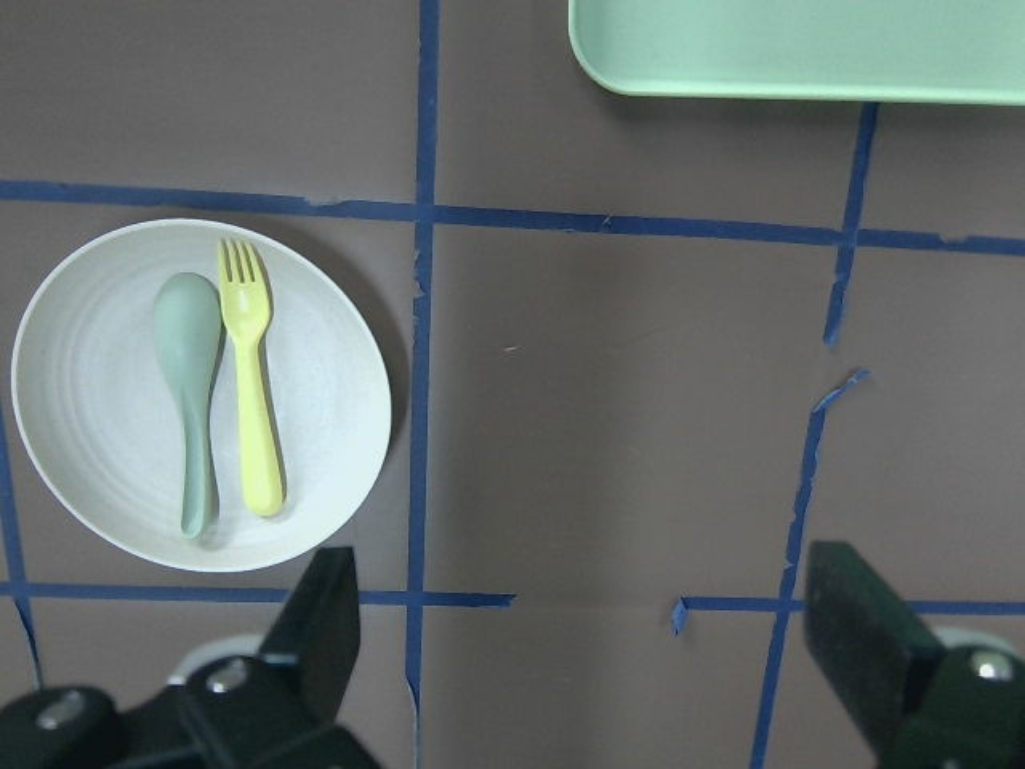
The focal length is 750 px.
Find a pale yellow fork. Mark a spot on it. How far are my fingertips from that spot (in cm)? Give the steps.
Where the fingertips would meet: at (579, 564), depth ≈ 15.9 cm
Pale yellow fork: at (252, 385), depth ≈ 41.5 cm
Forward = object depth − fingertip depth = 41.5 − 15.9 = 25.6 cm
Right of the fingertips ≈ -16.3 cm
Down from the fingertips ≈ -3.7 cm
Total distance = √(forward² + right² + down²) = √(25.6² + (-16.3)² + (-3.7)²) = 30.6 cm
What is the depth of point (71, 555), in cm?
45.0
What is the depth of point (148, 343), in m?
0.42
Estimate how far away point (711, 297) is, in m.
0.43
